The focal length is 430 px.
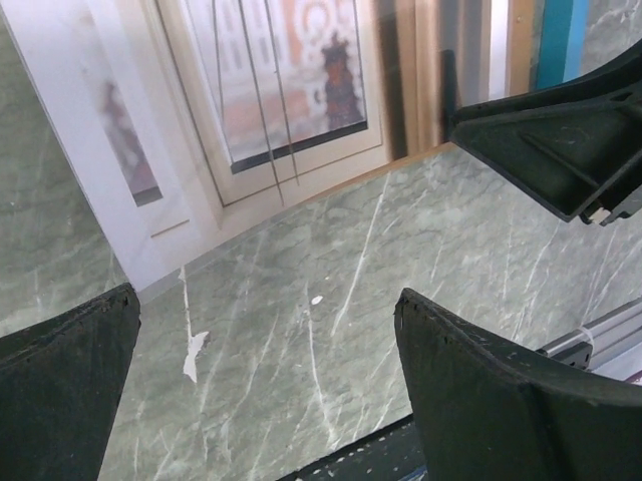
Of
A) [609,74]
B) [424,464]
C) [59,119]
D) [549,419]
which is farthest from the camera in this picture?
[424,464]

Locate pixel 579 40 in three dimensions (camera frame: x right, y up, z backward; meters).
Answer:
(0.188, 0.146, -0.331)

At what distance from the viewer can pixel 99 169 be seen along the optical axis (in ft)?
0.60

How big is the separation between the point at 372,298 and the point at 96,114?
209mm

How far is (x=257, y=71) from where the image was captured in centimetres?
21.1

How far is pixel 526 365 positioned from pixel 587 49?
0.39 metres

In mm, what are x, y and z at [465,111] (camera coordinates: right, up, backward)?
(92, 82, -285)

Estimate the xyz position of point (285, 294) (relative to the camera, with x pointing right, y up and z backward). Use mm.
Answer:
(-22, -33, -264)

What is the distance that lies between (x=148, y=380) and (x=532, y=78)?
34.1 centimetres

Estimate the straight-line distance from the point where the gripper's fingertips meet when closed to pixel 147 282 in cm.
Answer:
9.4

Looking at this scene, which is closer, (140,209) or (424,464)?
(140,209)

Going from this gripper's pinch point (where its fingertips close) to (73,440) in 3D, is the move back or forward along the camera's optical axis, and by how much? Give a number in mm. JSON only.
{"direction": "back", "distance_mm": 51}

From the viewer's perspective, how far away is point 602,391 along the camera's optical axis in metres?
0.07

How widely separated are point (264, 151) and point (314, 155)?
1.27 inches

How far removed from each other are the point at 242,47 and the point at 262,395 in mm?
205

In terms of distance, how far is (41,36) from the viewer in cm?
15.8

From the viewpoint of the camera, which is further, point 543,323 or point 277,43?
point 543,323

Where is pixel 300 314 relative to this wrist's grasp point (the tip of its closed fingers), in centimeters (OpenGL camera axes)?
(0.5, -2.8, -12.7)

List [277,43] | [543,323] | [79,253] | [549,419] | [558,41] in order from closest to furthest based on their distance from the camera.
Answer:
[549,419]
[79,253]
[277,43]
[558,41]
[543,323]

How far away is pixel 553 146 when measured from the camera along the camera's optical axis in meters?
0.25

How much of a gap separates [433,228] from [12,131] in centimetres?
26.5

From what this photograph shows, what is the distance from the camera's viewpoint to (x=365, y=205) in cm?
28.2

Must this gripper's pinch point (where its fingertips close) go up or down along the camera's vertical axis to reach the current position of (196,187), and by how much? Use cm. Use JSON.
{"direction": "up", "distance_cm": 4.4}

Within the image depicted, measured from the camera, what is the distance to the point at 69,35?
0.533 feet

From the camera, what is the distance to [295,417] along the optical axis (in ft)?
0.98

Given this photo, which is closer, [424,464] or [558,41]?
[558,41]

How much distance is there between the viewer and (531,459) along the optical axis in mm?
70
